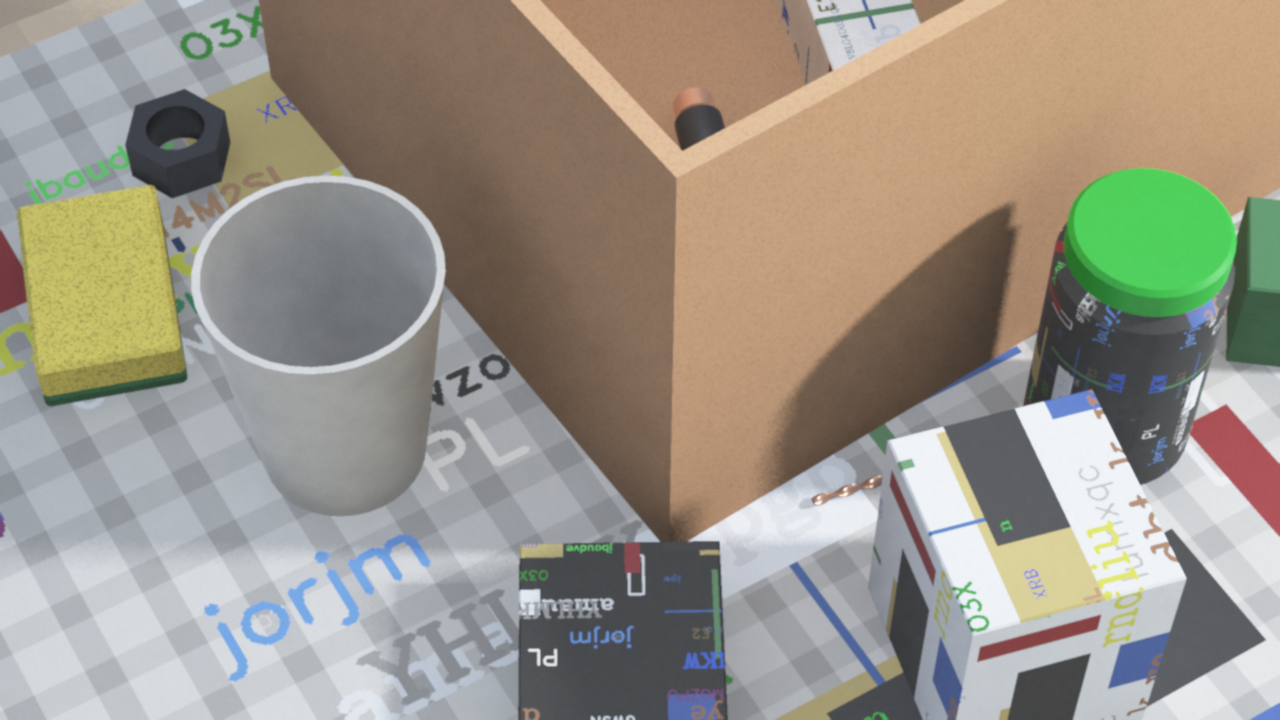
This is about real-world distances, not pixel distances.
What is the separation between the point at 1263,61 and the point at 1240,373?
0.13 m

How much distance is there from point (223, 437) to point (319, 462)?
0.250ft

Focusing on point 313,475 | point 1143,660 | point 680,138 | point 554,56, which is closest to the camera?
point 554,56

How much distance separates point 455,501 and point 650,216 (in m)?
0.20

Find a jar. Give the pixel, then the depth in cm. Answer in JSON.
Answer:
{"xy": [1137, 308], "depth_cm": 94.5}

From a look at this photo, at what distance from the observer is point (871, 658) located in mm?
993

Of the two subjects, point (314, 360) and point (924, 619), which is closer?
point (924, 619)

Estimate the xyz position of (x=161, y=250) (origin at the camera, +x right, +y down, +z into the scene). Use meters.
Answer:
(-0.194, -0.044, 1.077)

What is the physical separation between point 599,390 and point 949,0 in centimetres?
30.0

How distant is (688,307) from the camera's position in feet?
2.96

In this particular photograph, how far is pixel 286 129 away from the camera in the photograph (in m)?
1.15

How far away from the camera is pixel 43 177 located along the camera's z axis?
113.2 centimetres

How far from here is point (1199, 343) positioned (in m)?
0.97

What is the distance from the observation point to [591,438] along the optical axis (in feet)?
3.39

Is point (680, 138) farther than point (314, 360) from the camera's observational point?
Yes

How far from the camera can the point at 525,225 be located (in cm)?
98.2

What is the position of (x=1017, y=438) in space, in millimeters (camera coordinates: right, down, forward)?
(132, 27, 932)

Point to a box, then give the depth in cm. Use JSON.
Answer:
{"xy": [1023, 568], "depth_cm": 90.0}

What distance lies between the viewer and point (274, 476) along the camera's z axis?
40.29 inches
